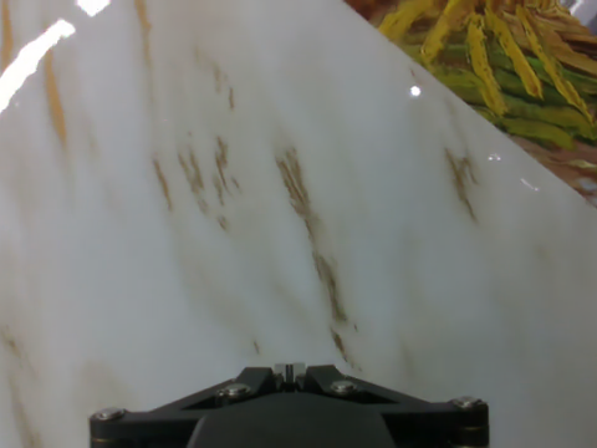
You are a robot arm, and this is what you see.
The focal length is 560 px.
How far would I have to move to get from the surface at (213, 118) to the surface at (452, 189) in a straight line?
A) 0.306m
B) 0.145m
B)

Let me check the distance from the surface at (243, 359) to the surface at (279, 346).
0.022m

Does the surface at (243, 359) fall at a range of less than 0.2m from the camera?
A) Yes
B) No
B)

depth from camera for the surface at (532, 225)
A) 0.155m
B) 0.321m
B)

How far does the surface at (489, 196) lie from the point of view of this shot?
A) 0.616m
B) 0.169m
C) 0.323m
C)

what is distance of the surface at (452, 189) to the camera
A) 0.640m
B) 0.324m
C) 1.265m
B)

